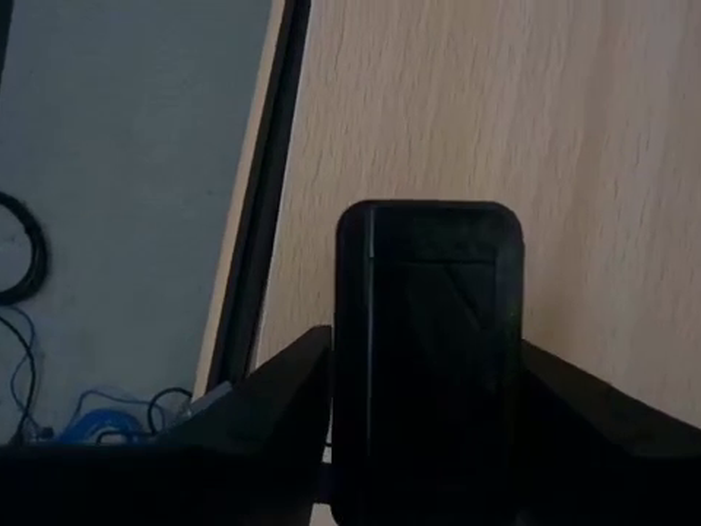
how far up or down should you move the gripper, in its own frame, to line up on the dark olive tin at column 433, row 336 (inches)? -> 0.8 in up
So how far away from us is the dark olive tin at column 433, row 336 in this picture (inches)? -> about 3.0 in
